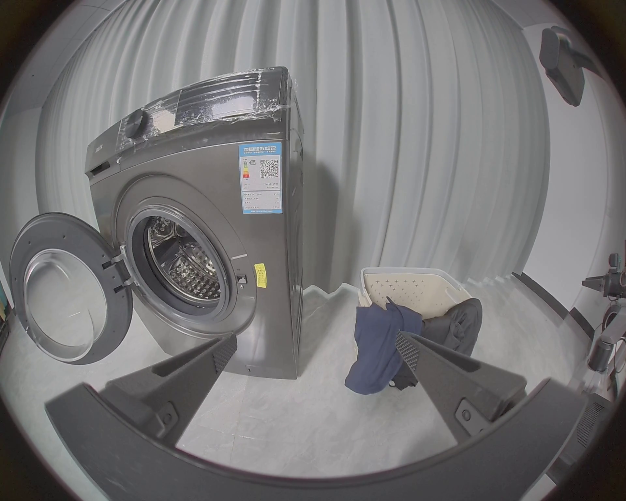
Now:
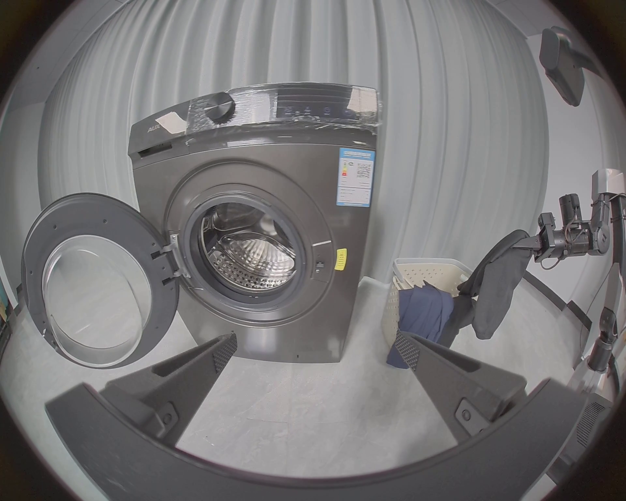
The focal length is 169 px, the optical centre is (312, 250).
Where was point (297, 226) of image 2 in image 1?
[212, 238]
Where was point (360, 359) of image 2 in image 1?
[321, 377]
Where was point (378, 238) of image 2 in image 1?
[355, 242]
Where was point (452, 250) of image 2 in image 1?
[442, 255]
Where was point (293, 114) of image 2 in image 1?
[189, 118]
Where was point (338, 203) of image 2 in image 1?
[245, 210]
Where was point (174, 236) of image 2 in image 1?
[122, 247]
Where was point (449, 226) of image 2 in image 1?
[437, 229]
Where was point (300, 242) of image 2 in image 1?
[216, 256]
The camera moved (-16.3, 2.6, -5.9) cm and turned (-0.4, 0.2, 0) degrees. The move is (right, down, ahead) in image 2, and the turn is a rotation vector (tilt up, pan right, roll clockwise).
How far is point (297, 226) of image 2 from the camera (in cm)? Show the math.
In image 1: (212, 238)
Lens distortion: too large to triangulate
Depth by eye ≈ 35.5 cm
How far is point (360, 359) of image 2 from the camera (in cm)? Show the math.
In image 1: (321, 377)
Lens distortion: too large to triangulate
Depth by eye ≈ 60.4 cm
